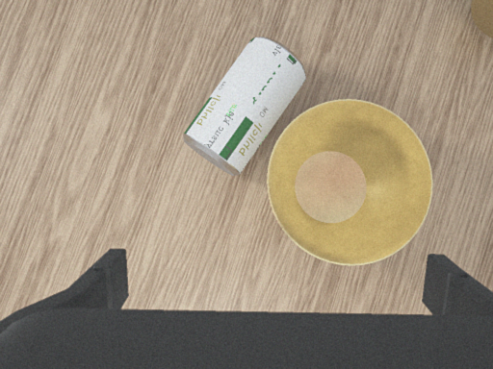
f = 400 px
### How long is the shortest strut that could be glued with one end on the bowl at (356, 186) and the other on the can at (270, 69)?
0.7 inches.

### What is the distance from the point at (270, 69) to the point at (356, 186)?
6.0 inches.

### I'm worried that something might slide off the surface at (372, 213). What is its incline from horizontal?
51 deg.

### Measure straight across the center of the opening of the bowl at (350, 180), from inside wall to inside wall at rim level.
5.6 inches.

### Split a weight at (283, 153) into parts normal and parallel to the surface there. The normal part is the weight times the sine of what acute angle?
27 deg.

